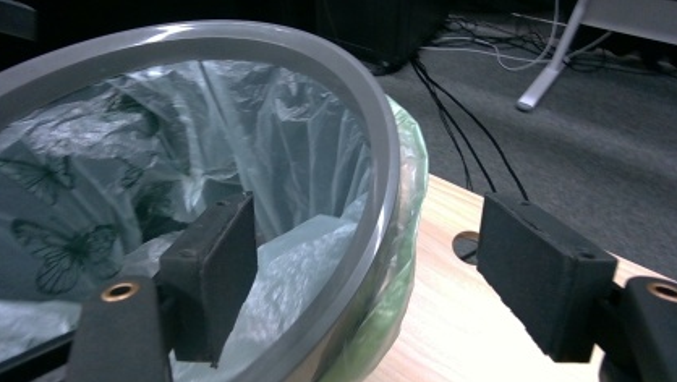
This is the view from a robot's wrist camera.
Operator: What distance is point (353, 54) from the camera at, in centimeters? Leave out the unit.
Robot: 180.7
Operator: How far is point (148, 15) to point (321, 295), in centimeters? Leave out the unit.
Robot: 150.0
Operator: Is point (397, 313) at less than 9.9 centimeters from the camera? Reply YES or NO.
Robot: NO
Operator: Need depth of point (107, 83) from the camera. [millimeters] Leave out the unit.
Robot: 229
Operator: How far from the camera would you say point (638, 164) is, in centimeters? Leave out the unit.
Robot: 133.4
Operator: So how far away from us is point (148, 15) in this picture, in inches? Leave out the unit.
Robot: 50.0
